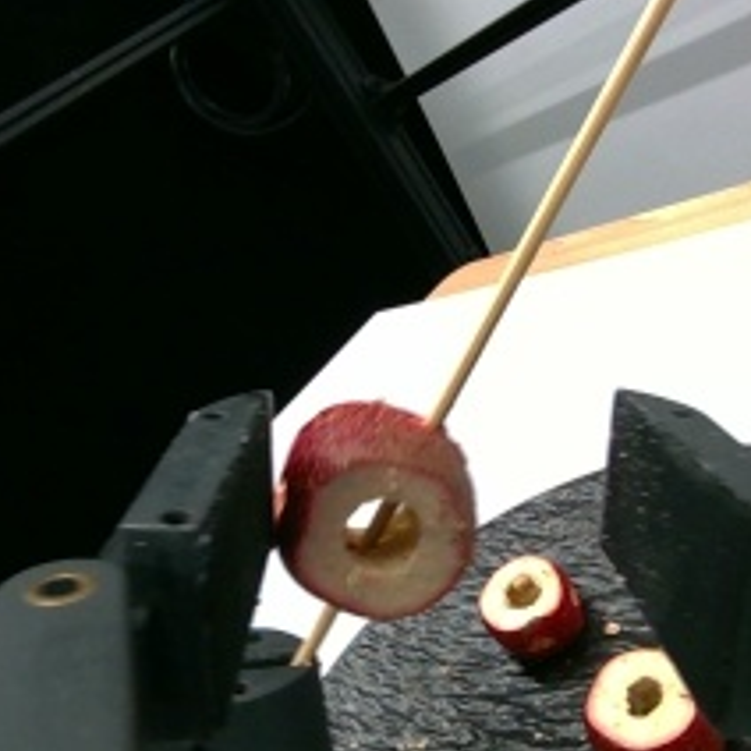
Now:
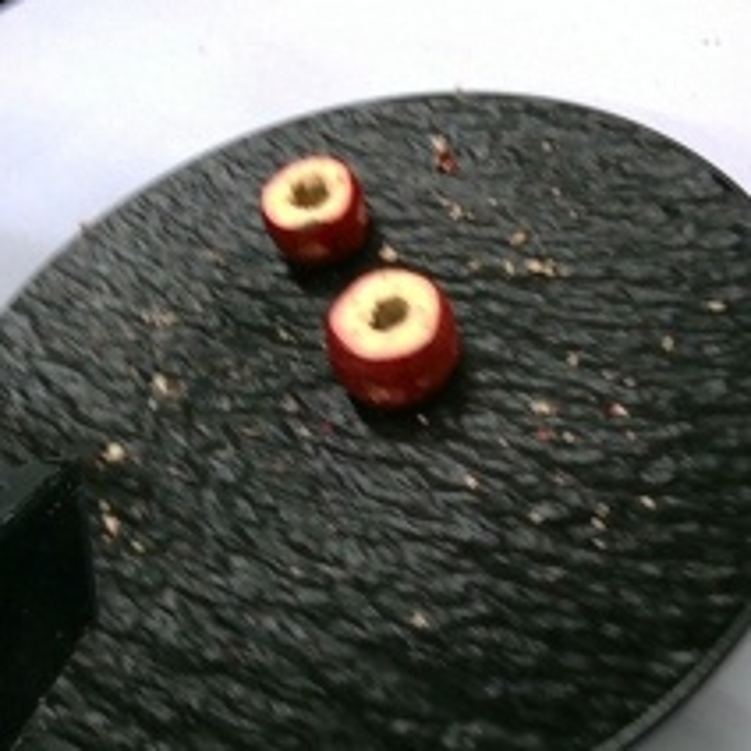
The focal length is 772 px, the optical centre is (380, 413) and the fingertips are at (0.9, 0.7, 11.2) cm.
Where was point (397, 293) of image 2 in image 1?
[643, 674]
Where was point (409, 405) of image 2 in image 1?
out of view
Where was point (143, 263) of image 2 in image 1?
[385, 693]
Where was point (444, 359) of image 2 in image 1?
[713, 732]
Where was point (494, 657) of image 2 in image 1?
out of view
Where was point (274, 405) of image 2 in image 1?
out of view
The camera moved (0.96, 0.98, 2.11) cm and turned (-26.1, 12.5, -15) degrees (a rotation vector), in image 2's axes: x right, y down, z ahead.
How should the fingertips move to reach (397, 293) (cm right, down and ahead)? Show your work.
Match in image 1: (643, 674)
Lens distortion: small
Corrected for the turn = (643, 674) rotated by (26.1, -12.5, 15) degrees = (431, 344)
Parallax in y = 344 − 293 = 51 px
Pixels from centre = 344 − 413 = -69 px
Depth = (focal length × move down − pixels from centre × move ahead) / parallax = (772 × 0.98 − (-69) × 2.11) / 51 = (756.56 − (-145.59)) / 51 = 902.15 / 51 = 17.7 cm
Right of the camera = (x − centre x) × depth / focal length = (397 − 380) × 17.7 / 772 = 0.4 cm
Down from the camera = (y − centre y) × depth / focal length = (293 − 413) × 17.7 / 772 = -2.8 cm
From the fingertips = (right, down, depth) − fingertips = (0.4, -2.8, 17.7) − (0.9, 0.7, 11.2) = (-0.5, -3.5, 6.5) cm
Between the fingers? no
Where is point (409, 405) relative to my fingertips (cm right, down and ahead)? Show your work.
Match in image 1: out of view, so can't triangulate
Depth ≈ 18.1 cm
Right of the camera = (x − centre x) × depth / focal length = (409 − 380) × 18.1 / 772 = 0.7 cm
Down from the camera = (y − centre y) × depth / focal length = (405 − 413) × 18.1 / 772 = -0.2 cm
From the fingertips = (right, down, depth) − fingertips = (0.7, -0.2, 18.1) − (0.9, 0.7, 11.2) = (-0.2, -0.9, 6.9) cm
Between the fingers? no
